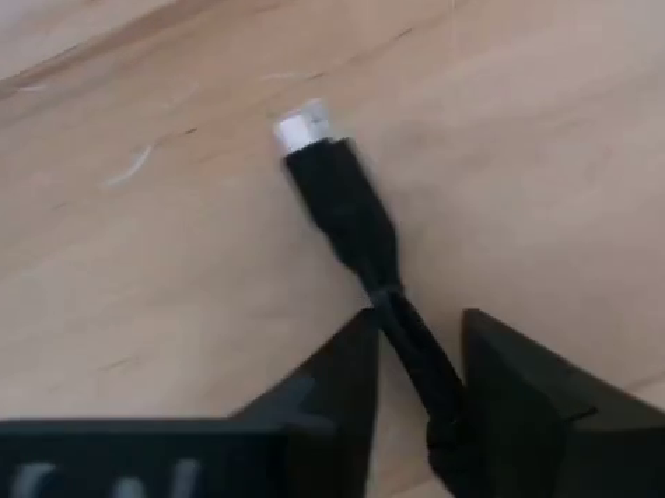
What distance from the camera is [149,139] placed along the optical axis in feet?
0.400

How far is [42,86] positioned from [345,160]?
8.5cm

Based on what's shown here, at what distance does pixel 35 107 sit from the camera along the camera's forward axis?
126mm

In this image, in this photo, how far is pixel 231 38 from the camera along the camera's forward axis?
11.9 centimetres

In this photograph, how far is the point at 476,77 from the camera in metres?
0.111

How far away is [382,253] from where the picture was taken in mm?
98

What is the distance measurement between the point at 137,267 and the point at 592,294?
0.383ft

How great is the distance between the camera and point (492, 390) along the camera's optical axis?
82 mm

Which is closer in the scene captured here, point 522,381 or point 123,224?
point 522,381

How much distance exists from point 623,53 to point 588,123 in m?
0.019

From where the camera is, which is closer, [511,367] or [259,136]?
[511,367]

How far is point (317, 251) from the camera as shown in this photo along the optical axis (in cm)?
11.7

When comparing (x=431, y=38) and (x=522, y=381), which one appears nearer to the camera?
(x=522, y=381)

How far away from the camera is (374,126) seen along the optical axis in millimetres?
114

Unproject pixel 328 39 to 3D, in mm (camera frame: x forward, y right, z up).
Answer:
(115, -1, 53)

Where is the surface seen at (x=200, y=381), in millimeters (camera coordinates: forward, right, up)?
(121, -34, -34)

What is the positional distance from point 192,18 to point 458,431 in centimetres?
11.9
